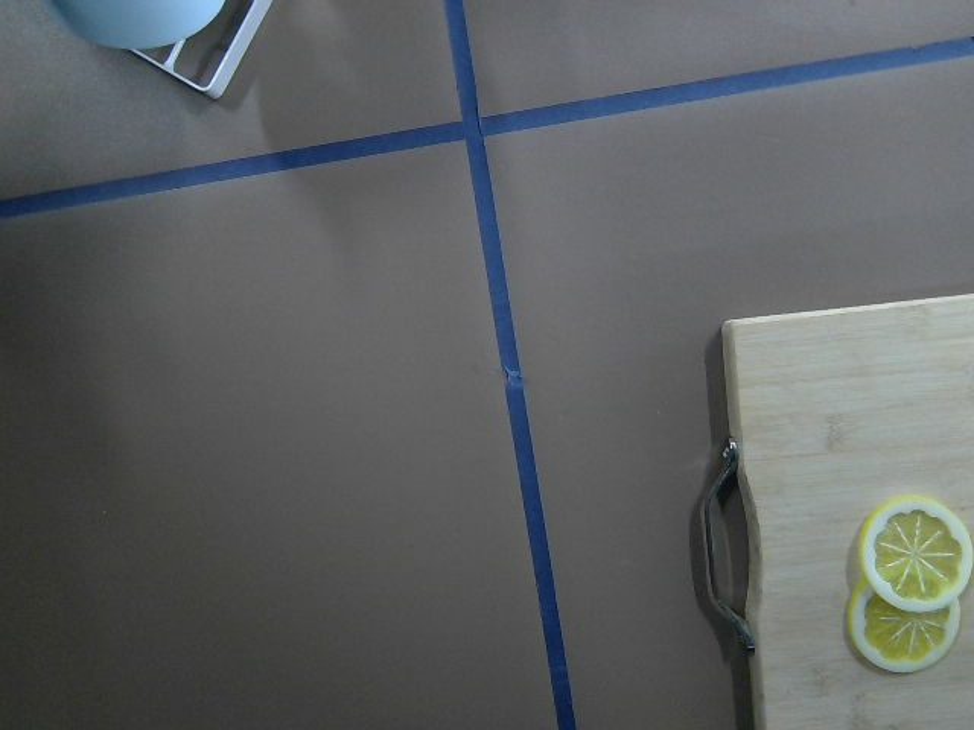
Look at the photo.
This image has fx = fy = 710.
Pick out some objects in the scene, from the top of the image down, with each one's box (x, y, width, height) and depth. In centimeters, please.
1. white plastic rack: [132, 0, 140, 99]; 37.4 cm
2. wooden cutting board: [723, 295, 251, 435]; 36.4 cm
3. yellow lemon slice: [860, 496, 114, 115]; 36.0 cm
4. yellow lemon slice: [846, 581, 114, 91]; 36.4 cm

